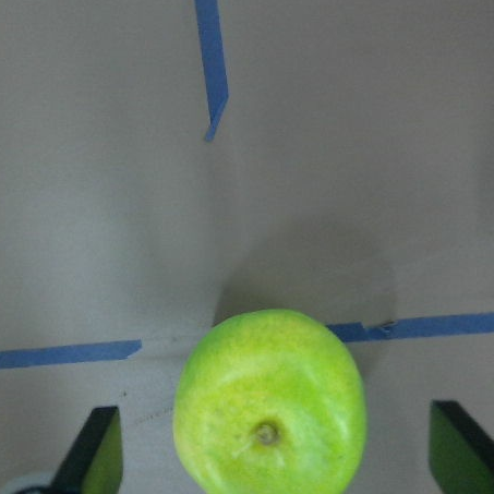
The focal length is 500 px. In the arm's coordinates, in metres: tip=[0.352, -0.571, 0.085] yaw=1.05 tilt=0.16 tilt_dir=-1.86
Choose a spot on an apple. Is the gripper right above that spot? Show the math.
Apple: at (269, 408)
Spot straight below the gripper: (279, 377)
Error right in the picture ≈ -0.003 m
Error up in the picture ≈ -0.011 m
Picture right, in the arm's axes = (cos(yaw), sin(yaw)) = (cos(1.05), sin(1.05)) = (0.498, 0.867)
Picture up, in the arm's axes = (-sin(yaw), cos(yaw)) = (-0.867, 0.498)
Move = error right · picture right + error up · picture up = -0.003 · (0.498, 0.867) + (-0.011) · (-0.867, 0.498) = (0.008, -0.008) m
Target = tip + move = (0.352, -0.571) + (0.008, -0.008) = (0.360, -0.579) m
Distance to move = √(0.008² + (-0.008)²) = 0.011 m
Lined up (within 0.02 m)? 0.011 < 0.02, so yes
